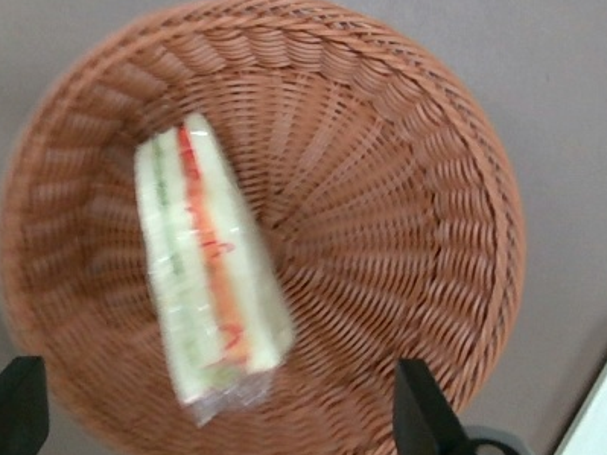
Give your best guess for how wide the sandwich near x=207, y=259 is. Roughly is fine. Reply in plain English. Looks like 6 centimeters.
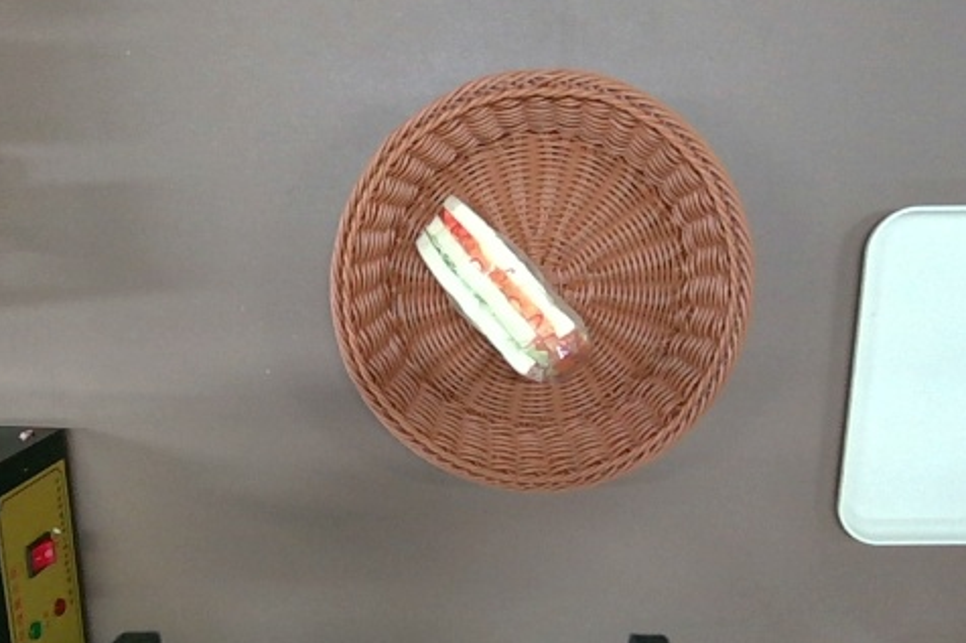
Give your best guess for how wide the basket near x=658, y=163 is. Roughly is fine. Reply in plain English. Looks like 29 centimeters.
